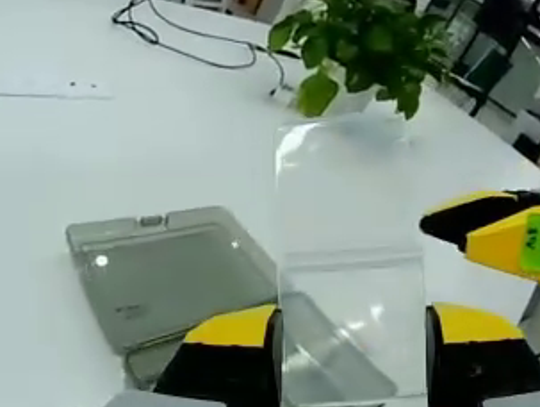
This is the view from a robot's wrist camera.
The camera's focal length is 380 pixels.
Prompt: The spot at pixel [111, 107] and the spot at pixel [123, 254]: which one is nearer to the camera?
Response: Of the spot at pixel [111, 107] and the spot at pixel [123, 254], the camera is closer to the spot at pixel [123, 254].

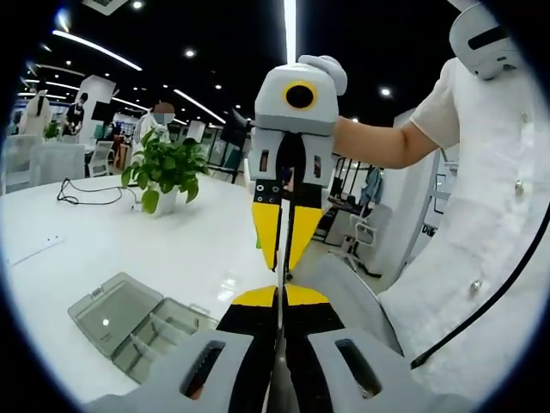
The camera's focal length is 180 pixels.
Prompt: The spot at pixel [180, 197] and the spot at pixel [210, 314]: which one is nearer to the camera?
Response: Of the spot at pixel [180, 197] and the spot at pixel [210, 314], the camera is closer to the spot at pixel [210, 314].

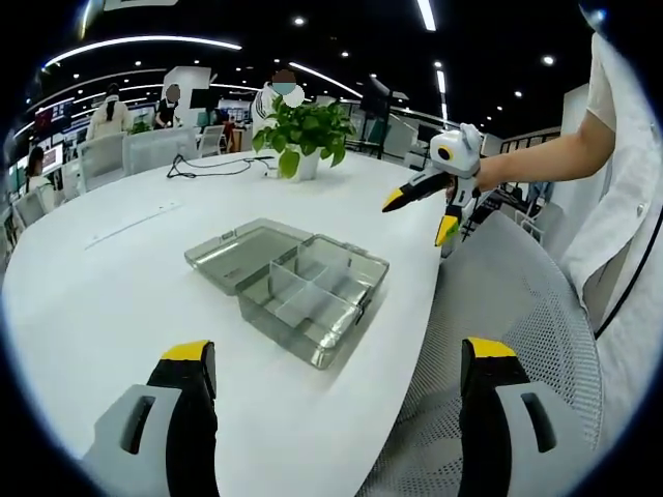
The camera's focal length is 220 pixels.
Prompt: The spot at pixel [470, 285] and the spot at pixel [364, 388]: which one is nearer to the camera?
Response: Of the spot at pixel [470, 285] and the spot at pixel [364, 388], the camera is closer to the spot at pixel [364, 388].

